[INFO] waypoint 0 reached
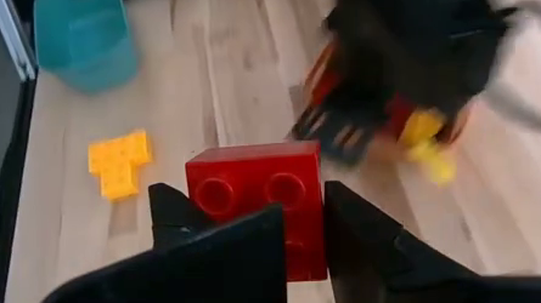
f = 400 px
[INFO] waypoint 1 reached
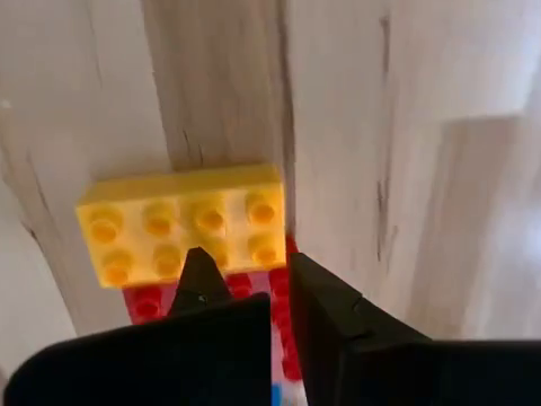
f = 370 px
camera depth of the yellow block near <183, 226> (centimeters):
11.6
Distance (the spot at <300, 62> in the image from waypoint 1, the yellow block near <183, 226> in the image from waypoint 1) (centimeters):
6.4
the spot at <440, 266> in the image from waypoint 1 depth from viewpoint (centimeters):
16.9
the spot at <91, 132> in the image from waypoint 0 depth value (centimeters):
47.4
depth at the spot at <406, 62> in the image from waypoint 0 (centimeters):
20.1
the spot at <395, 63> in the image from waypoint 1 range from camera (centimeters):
12.3
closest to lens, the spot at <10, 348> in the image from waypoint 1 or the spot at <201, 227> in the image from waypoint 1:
spot at <201, 227> in the image from waypoint 1
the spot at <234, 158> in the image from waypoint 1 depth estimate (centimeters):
12.9
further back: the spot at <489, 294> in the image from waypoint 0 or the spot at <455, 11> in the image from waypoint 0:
spot at <455, 11> in the image from waypoint 0
